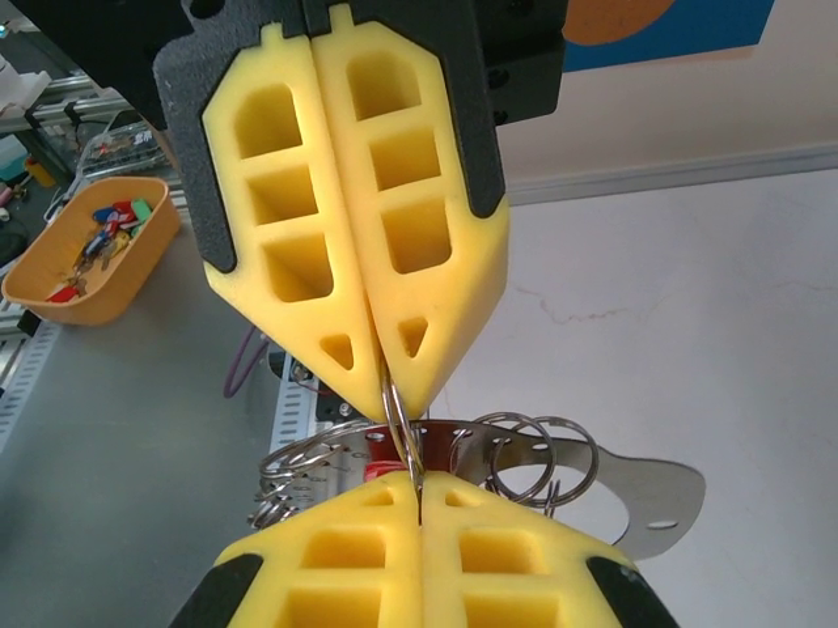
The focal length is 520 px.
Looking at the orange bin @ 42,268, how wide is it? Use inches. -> Something like 9.9 in.
